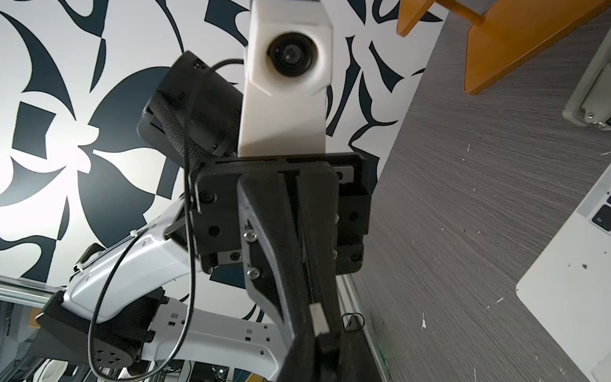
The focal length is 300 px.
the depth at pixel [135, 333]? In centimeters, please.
40.3 centimeters from the camera.
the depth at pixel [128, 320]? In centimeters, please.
Roughly 40.4 centimeters.
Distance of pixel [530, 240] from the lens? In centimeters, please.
Around 29.3 centimeters.
